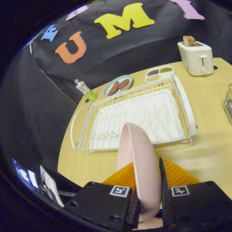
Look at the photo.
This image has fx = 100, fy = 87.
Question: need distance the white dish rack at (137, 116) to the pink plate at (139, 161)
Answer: Somewhere around 30.0 cm.

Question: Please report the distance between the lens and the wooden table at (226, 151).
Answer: About 12.5 cm.

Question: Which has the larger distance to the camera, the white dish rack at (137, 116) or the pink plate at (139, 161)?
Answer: My answer is the white dish rack.

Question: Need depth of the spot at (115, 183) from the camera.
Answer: 8.3 cm.

